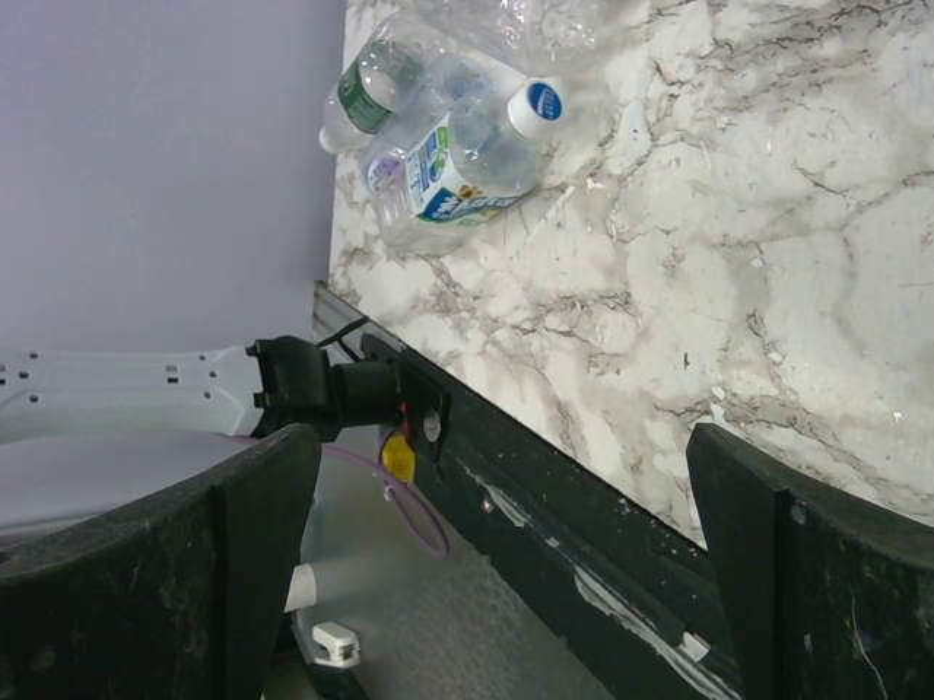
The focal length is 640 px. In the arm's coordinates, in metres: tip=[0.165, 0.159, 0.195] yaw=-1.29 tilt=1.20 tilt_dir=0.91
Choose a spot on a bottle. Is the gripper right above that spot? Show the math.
Bottle: pixel (470, 174)
Going straight down, the gripper lands at: (891, 389)
Offset right in the picture ≈ -0.233 m
Offset up in the picture ≈ 0.129 m
Picture right, in the arm's axes = (cos(yaw), sin(yaw)) = (cos(-1.29), sin(-1.29)) = (0.277, -0.961)
Picture up, in the arm's axes = (-sin(yaw), cos(yaw)) = (0.961, 0.277)
Move = offset right * picture right + offset up * picture up = -0.233 * (0.277, -0.961) + 0.129 * (0.961, 0.277) = (0.059, 0.260) m
New position = tip + move = (0.165, 0.159) + (0.059, 0.260) = (0.224, 0.419) m
Length of the move = sqrt(0.059^2 + 0.260^2) = 0.267 m
Lined up (within 0.02 m)? 0.267 >= 0.02, so no
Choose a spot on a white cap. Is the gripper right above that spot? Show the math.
White cap: pixel (534, 105)
Going straight down, the gripper lands at: (891, 389)
Offset right in the picture ≈ -0.182 m
Offset up in the picture ≈ 0.160 m
Picture right, in the arm's axes = (cos(yaw), sin(yaw)) = (cos(-1.29), sin(-1.29)) = (0.277, -0.961)
Picture up, in the arm's axes = (-sin(yaw), cos(yaw)) = (0.961, 0.277)
Move = offset right * picture right + offset up * picture up = -0.182 * (0.277, -0.961) + 0.160 * (0.961, 0.277) = (0.103, 0.219) m
New position = tip + move = (0.165, 0.159) + (0.103, 0.219) = (0.268, 0.378) m
Length of the move = sqrt(0.103^2 + 0.219^2) = 0.242 m
Lined up (within 0.02 m)? 0.242 >= 0.02, so no
